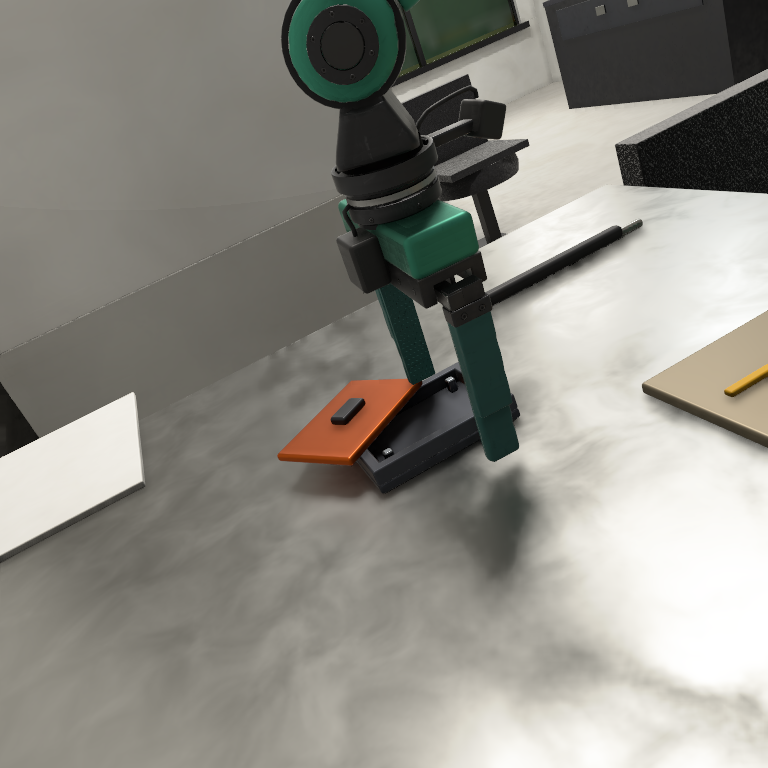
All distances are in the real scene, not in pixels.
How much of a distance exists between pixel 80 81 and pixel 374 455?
1.00 m

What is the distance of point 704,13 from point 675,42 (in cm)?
31.4

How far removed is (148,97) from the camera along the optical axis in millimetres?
1245

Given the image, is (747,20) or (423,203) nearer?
(423,203)

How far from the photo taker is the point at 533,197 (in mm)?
4025

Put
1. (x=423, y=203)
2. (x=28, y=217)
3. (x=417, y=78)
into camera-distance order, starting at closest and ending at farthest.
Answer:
(x=423, y=203) < (x=28, y=217) < (x=417, y=78)

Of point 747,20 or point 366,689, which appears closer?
point 366,689

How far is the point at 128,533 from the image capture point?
2.079ft

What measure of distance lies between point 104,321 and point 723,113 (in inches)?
44.19

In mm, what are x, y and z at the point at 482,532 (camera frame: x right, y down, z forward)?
(65, 98, 457)

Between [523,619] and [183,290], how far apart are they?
3.724ft

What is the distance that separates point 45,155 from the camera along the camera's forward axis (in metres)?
1.22

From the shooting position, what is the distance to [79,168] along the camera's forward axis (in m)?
1.24

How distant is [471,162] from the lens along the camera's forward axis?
2876 millimetres

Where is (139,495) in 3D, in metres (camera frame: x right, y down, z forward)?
(-0.245, 0.112, 0.694)

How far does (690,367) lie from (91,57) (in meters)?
1.14

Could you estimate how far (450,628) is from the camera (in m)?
0.40

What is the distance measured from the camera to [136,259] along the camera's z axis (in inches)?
51.89

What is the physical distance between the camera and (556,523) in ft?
1.44

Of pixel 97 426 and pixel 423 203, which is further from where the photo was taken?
pixel 97 426

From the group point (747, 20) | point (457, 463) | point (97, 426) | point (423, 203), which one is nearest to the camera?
point (423, 203)

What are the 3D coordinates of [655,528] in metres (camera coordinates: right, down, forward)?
(0.158, 0.084, 0.404)

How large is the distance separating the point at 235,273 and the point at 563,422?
1.00m
